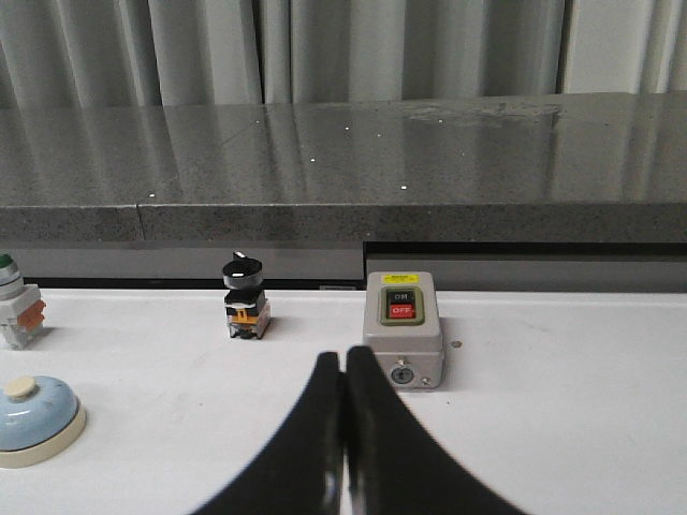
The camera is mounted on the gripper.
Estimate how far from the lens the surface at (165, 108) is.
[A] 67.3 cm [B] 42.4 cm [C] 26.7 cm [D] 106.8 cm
D
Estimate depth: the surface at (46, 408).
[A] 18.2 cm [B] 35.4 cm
B
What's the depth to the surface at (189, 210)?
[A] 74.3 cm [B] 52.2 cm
B
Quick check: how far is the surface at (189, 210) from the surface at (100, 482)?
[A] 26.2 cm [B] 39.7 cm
A
